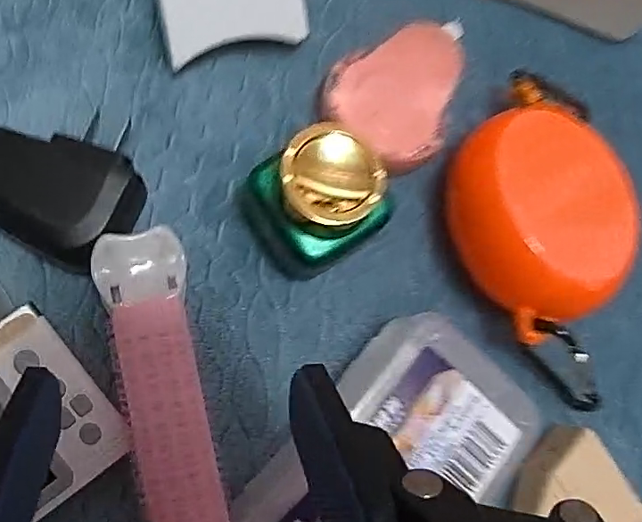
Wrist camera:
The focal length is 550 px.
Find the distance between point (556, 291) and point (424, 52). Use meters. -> 0.100 m
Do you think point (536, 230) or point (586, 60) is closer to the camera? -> Point (536, 230)
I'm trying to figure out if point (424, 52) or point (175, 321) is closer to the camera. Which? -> Point (175, 321)
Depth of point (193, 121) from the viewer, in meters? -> 0.188 m
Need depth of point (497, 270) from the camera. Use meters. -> 0.170 m
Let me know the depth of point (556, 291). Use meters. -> 0.165 m
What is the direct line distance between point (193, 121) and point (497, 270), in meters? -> 0.116 m
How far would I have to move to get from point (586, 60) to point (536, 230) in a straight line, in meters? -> 0.133 m
